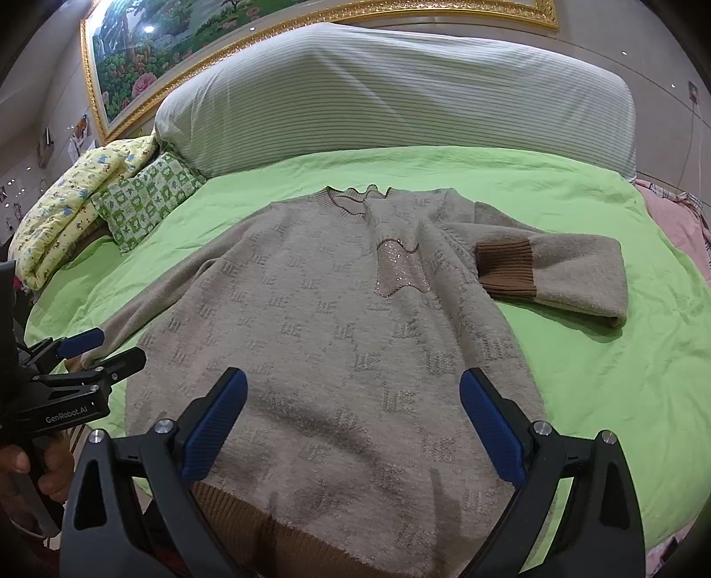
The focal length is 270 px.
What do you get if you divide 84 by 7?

Dividing 84 by 7 gives 12.

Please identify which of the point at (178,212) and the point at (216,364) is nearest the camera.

That would be the point at (216,364).

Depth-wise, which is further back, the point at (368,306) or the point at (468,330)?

The point at (368,306) is more distant.

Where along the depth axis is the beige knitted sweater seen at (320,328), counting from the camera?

Roughly 24.9 centimeters.

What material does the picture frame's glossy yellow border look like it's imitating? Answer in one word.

Gold

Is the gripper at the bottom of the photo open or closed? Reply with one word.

Open

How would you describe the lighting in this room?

Fairly bright indoor light, with dark corners

